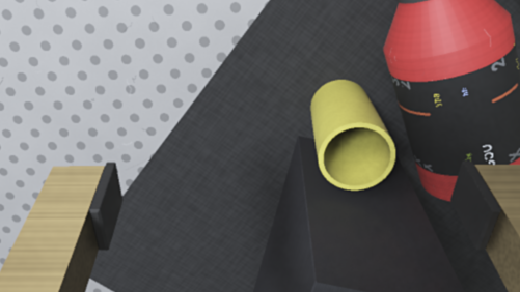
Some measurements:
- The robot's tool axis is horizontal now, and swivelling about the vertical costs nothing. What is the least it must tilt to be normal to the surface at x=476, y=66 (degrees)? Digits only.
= 83
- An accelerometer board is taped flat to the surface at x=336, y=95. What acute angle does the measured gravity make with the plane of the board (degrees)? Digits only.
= 1
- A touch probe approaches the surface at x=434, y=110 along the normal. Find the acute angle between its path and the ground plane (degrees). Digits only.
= 53
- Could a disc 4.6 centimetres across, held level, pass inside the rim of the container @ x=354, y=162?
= No.
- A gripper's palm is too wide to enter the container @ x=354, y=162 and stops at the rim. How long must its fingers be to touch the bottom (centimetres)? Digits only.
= 5.4
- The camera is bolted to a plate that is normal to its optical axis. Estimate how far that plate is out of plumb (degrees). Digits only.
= 63
